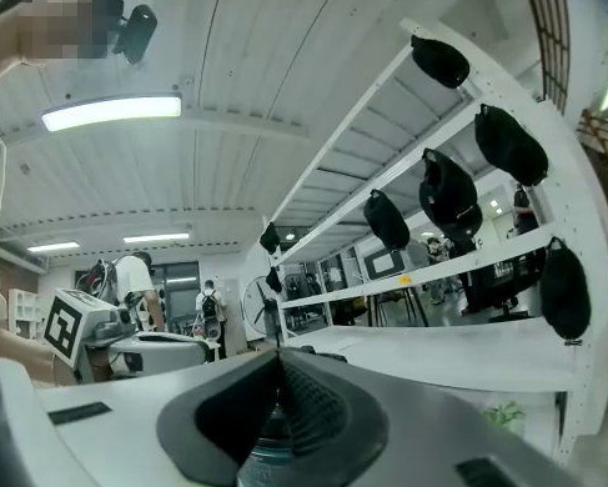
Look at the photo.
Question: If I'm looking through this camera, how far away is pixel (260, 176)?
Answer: around 278.8 cm

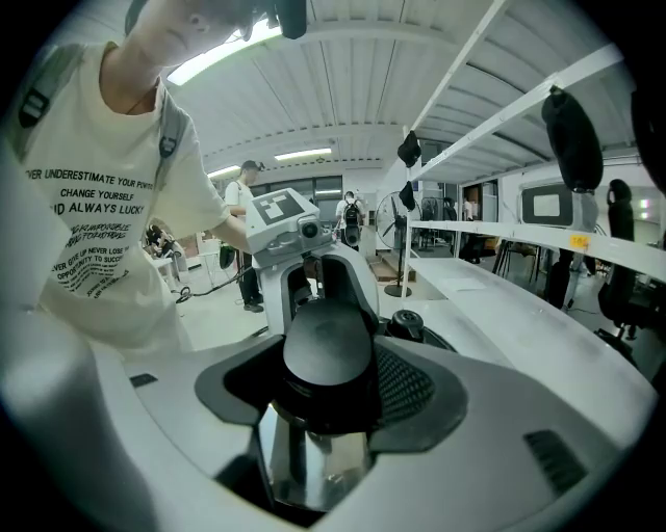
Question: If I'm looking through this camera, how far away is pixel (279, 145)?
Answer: around 290.6 cm

